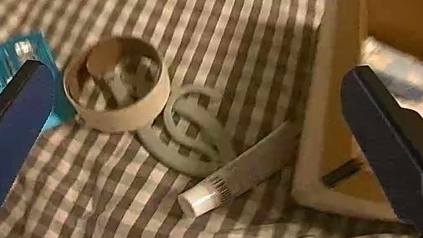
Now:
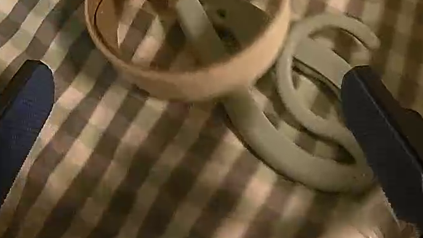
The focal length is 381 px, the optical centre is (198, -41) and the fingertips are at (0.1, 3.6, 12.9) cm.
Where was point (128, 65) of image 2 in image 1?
[87, 112]
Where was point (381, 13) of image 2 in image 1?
[227, 82]
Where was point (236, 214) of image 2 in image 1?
[146, 187]
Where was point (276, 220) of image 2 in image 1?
[167, 190]
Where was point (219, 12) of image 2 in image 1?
[133, 87]
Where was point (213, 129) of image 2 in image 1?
[133, 146]
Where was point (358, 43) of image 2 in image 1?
[211, 99]
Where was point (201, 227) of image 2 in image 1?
[128, 195]
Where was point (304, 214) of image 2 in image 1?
[183, 187]
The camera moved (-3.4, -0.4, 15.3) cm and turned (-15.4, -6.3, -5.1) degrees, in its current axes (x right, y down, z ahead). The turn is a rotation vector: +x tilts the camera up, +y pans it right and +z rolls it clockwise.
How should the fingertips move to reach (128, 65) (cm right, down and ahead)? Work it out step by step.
Match in image 1: (87, 112)
Lens distortion: too large to triangulate
Depth by eye: about 12.4 cm
Right of the camera: about -2.3 cm
Down from the camera: about 3.6 cm
From the fingertips = (right, down, depth) - fingertips = (-2.3, 3.6, 12.4) - (0.1, 3.6, 12.9) = (-2.4, 0.0, -0.5) cm
Would the fingertips close on that exact spot? maybe
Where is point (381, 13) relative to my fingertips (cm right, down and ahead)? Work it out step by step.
Match in image 1: (227, 82)
Lens distortion: too large to triangulate
Depth by eye: about 16.7 cm
Right of the camera: about 8.8 cm
Down from the camera: about 2.6 cm
From the fingertips = (right, down, depth) - fingertips = (8.8, 2.6, 16.7) - (0.1, 3.6, 12.9) = (8.7, -1.0, 3.8) cm
Would the fingertips close on that exact spot? no
